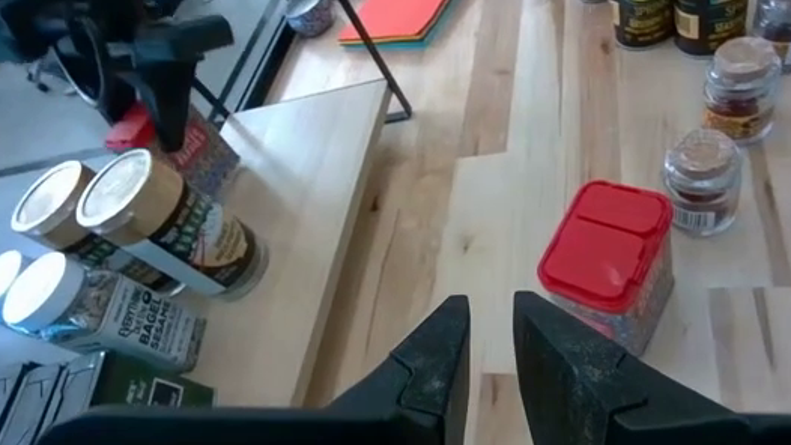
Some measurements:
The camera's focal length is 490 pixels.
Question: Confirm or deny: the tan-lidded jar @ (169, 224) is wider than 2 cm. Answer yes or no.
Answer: yes

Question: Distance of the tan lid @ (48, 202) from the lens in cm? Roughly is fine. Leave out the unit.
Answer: 31

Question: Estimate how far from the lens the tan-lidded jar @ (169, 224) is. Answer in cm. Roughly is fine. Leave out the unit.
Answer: 30

